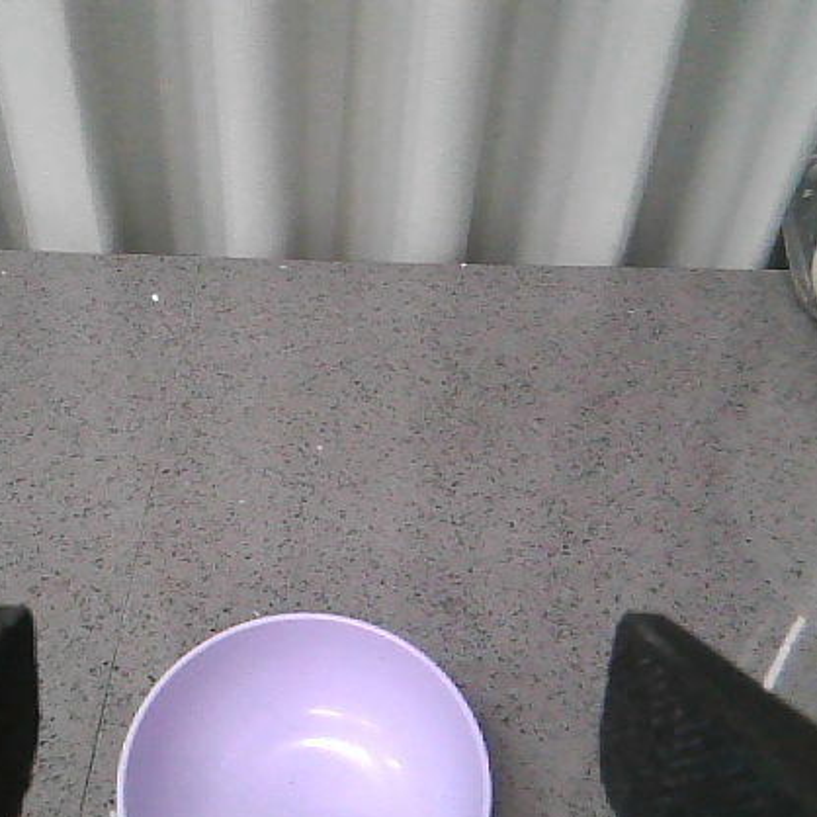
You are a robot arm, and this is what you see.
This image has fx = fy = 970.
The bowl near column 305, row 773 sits 29.7 centimeters from the gripper's fingertips.
